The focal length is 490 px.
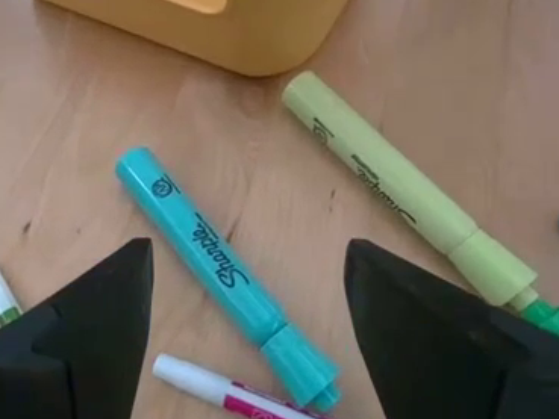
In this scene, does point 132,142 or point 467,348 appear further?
point 132,142

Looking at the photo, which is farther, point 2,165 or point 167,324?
point 2,165

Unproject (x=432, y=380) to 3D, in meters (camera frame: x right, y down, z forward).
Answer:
(0.022, 0.025, 0.079)

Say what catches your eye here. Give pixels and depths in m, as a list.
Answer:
- teal marker [221,274]: 0.181 m

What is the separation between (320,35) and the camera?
0.22 metres

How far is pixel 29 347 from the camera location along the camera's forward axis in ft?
0.19

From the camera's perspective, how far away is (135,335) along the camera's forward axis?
92 millimetres

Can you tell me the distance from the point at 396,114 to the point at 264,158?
6.1 cm

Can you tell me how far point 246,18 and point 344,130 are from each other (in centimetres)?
6.0

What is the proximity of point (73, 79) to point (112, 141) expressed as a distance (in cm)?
4.6

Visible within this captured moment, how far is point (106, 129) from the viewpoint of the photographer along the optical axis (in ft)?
0.73

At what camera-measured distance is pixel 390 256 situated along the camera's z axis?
101 millimetres

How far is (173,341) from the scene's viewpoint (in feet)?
0.61

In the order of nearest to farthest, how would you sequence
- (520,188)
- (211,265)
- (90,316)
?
(90,316), (211,265), (520,188)

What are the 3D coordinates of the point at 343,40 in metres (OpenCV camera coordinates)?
(0.030, -0.082, 0.242)

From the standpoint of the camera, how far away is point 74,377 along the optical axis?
0.06 meters

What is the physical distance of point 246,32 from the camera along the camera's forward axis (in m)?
0.19

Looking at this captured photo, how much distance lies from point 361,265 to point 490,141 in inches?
5.74
